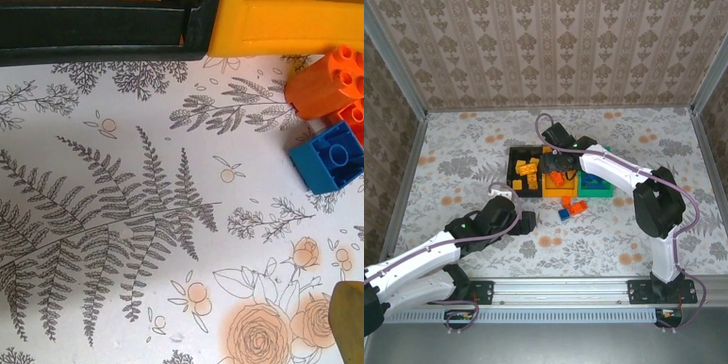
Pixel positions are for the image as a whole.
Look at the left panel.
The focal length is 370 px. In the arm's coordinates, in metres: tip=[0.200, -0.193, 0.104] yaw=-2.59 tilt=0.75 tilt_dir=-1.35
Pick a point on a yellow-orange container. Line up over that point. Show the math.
Yellow-orange container: pixel (306, 16)
Going straight down, the gripper lands at: (90, 282)
Offset right in the picture ≈ 0.106 m
Offset up in the picture ≈ 0.136 m
Picture right, in the arm's axes = (cos(yaw), sin(yaw)) = (cos(-2.59), sin(-2.59)) = (-0.852, -0.524)
Picture up, in the arm's axes = (-sin(yaw), cos(yaw)) = (0.524, -0.852)
Move = offset right × picture right + offset up × picture up = 0.106 × (-0.852, -0.524) + 0.136 × (0.524, -0.852) = (-0.019, -0.171) m
Goal = tip + move = (0.200, -0.193) + (-0.019, -0.171) = (0.181, -0.364) m
Distance to move = √((-0.019)² + (-0.171)²) = 0.172 m
Lined up before moving (within 0.02 m)? 0.172 ≥ 0.02, so no
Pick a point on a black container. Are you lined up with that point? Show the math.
Black container: pixel (81, 29)
Going straight down, the gripper lands at: (90, 282)
Offset right in the picture ≈ -0.014 m
Offset up in the picture ≈ 0.112 m
Picture right, in the arm's axes = (cos(yaw), sin(yaw)) = (cos(-2.59), sin(-2.59)) = (-0.852, -0.524)
Picture up, in the arm's axes = (-sin(yaw), cos(yaw)) = (0.524, -0.852)
Move = offset right × picture right + offset up × picture up = -0.014 × (-0.852, -0.524) + 0.112 × (0.524, -0.852) = (0.071, -0.088) m
Goal = tip + move = (0.200, -0.193) + (0.071, -0.088) = (0.271, -0.281) m
Distance to move = √(0.071² + (-0.088)²) = 0.113 m
Lined up (within 0.02 m)? 0.113 ≥ 0.02, so no
